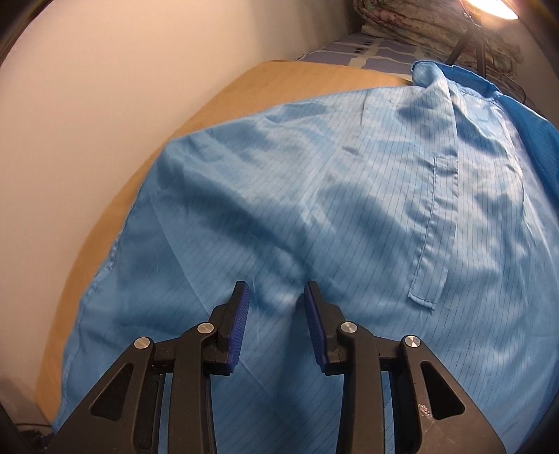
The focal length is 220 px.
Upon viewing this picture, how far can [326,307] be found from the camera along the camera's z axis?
0.296 feet

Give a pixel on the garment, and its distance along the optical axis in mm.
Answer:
[349,196], 129 mm

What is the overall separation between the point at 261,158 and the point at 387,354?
0.155 meters

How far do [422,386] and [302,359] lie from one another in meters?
0.063

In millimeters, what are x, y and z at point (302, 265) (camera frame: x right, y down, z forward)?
(16, 18, 119)

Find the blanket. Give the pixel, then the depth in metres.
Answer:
(169,209), 0.163 metres

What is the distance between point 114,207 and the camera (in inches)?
7.70

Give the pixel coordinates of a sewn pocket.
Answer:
(433,231)

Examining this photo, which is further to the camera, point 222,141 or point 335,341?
point 222,141

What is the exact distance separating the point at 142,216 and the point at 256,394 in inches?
6.49

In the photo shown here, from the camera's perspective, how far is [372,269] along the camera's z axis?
108mm

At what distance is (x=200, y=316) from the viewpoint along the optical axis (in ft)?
0.377

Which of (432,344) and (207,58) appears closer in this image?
(432,344)

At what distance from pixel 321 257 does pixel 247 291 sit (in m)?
0.045

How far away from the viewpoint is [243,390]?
0.091 m

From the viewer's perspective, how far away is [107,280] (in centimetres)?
14.5

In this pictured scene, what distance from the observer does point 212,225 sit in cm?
14.7

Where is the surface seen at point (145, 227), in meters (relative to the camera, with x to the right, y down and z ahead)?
(-0.107, -0.005, 0.159)

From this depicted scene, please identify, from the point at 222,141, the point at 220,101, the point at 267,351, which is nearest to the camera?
the point at 267,351

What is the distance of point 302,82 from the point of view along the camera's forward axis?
0.773ft
